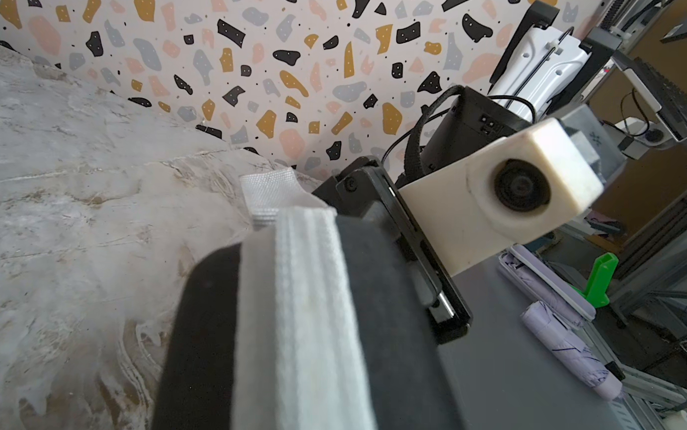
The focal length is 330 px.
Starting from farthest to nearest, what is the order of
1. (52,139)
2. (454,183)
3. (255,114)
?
(255,114) > (52,139) > (454,183)

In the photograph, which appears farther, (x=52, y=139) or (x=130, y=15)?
(x=130, y=15)

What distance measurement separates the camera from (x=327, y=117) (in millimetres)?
680

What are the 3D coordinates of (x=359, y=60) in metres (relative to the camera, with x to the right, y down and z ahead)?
(0.026, -0.269, 0.626)

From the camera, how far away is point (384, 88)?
656mm

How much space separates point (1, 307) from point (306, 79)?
544 mm

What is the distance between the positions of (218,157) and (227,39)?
0.208m

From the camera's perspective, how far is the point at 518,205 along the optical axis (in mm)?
137

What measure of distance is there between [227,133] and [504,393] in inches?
24.93

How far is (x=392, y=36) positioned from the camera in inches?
23.89

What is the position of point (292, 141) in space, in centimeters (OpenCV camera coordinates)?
(-11.2, -14.5, 70.1)

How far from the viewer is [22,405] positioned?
0.740 ft

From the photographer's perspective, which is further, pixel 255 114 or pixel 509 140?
pixel 255 114

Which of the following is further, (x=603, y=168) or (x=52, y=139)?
(x=52, y=139)

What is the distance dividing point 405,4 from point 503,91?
1.047ft

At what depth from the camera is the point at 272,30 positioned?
58.8cm

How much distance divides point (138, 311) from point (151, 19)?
0.508m

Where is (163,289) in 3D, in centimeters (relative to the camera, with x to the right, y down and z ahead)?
(-19.9, 7.7, 34.8)

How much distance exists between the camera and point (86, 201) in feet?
1.243

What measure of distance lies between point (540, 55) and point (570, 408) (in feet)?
1.509

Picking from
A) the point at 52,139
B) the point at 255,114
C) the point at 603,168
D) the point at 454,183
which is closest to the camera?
the point at 603,168

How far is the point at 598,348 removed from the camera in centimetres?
68.9

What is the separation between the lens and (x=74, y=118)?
18.69 inches
